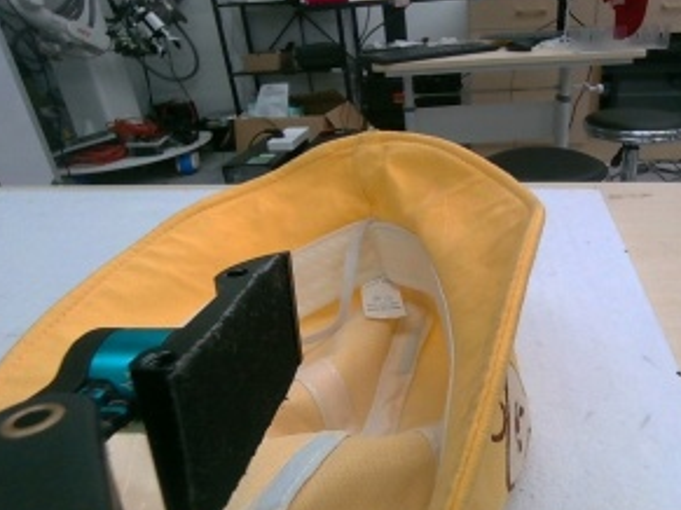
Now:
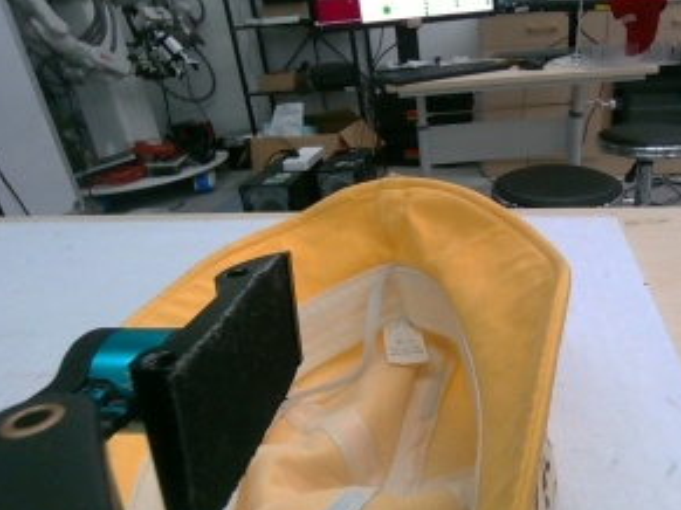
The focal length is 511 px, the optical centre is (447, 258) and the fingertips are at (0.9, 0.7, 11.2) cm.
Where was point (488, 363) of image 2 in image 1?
[461, 303]
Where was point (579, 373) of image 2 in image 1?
[557, 332]
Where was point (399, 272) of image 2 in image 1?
[376, 228]
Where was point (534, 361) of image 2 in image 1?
[505, 294]
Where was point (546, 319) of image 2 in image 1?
[517, 251]
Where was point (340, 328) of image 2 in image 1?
[317, 285]
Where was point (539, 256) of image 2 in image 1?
[515, 201]
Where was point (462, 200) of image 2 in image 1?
[440, 151]
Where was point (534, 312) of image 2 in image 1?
[507, 251]
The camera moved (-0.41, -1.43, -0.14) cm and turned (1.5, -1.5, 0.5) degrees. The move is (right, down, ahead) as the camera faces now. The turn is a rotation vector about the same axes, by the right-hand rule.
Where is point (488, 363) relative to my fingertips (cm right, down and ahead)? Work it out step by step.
Same point in image 1: (461, 303)
Lens distortion: small
Without the rotation = (461, 303) rotated by (-1.5, 1.5, -0.5) degrees = (475, 316)
Parallax in y = 316 - 363 = -47 px
Pixels from centre = 316 - 258 = 58 px
Depth = (focal length * move down - pixels from centre * move ahead) / parallax = (511 * (-1.43) - 58 * (-0.14)) / (-47) = (-730.73 - (-8.12)) / (-47) = -722.61 / (-47) = 15.4 cm
Right of the camera = (x - centre x) * depth / focal length = (488 - 447) * 15.4 / 511 = 1.2 cm
Down from the camera = (y - centre y) * depth / focal length = (363 - 258) * 15.4 / 511 = 3.2 cm
From the fingertips = (right, down, depth) - fingertips = (1.2, 3.2, 15.4) - (0.9, 0.7, 11.2) = (0.3, 2.5, 4.2) cm
Between the fingers? no
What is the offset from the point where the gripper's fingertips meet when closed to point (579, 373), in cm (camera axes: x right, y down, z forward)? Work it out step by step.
Same point in image 1: (557, 332)
Lens distortion: small
Without the rotation = (557, 332) rotated by (-1.5, 1.5, -0.5) degrees = (572, 345)
Parallax in y = 345 - 373 = -28 px
Pixels from centre = 345 - 258 = 87 px
Depth = (focal length * move down - pixels from centre * move ahead) / parallax = (511 * (-1.43) - 87 * (-0.14)) / (-28) = (-730.73 - (-12.18)) / (-28) = -718.55 / (-28) = 25.7 cm
Right of the camera = (x - centre x) * depth / focal length = (579 - 447) * 25.7 / 511 = 6.6 cm
Down from the camera = (y - centre y) * depth / focal length = (373 - 258) * 25.7 / 511 = 5.8 cm
From the fingertips = (right, down, depth) - fingertips = (6.6, 5.8, 25.7) - (0.9, 0.7, 11.2) = (5.7, 5.1, 14.5) cm
Between the fingers? no
